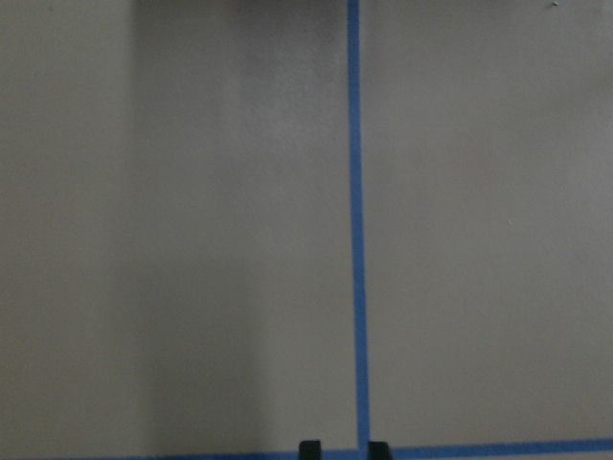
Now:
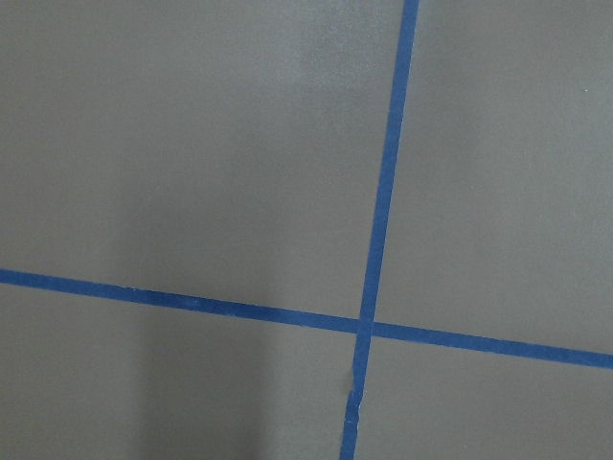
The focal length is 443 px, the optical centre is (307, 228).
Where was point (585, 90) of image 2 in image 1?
[507, 222]
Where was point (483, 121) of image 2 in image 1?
[430, 260]
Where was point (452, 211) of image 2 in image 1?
[420, 339]
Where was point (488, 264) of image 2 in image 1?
[457, 379]
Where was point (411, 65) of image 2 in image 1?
[364, 224]
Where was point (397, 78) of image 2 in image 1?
[355, 235]
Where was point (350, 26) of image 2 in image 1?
[309, 200]
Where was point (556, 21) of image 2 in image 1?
[472, 171]
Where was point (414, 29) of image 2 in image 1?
[361, 194]
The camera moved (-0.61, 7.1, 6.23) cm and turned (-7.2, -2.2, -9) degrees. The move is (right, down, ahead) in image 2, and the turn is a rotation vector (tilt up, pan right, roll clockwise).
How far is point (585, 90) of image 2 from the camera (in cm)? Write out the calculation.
In image 1: (507, 222)
Lens distortion: small
Without the rotation = (507, 222) rotated by (7.2, 2.2, 9) degrees = (532, 199)
Parallax in y = 199 - 90 = 109 px
Pixels from centre = 199 - 228 = -29 px
Depth = (focal length × move down - pixels from centre × move ahead) / parallax = (443 × 7.1 - (-29) × 6.23) / 109 = (3145.3 - (-180.67)) / 109 = 3325.97 / 109 = 30.5 cm
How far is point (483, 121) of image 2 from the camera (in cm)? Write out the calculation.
In image 1: (430, 260)
Lens distortion: small
Without the rotation = (430, 260) rotated by (7.2, 2.2, 9) degrees = (446, 225)
Parallax in y = 225 - 121 = 104 px
Pixels from centre = 225 - 228 = -3 px
Depth = (focal length × move down - pixels from centre × move ahead) / parallax = (443 × 7.1 - (-3) × 6.23) / 104 = (3145.3 - (-18.69)) / 104 = 3163.99 / 104 = 30.4 cm
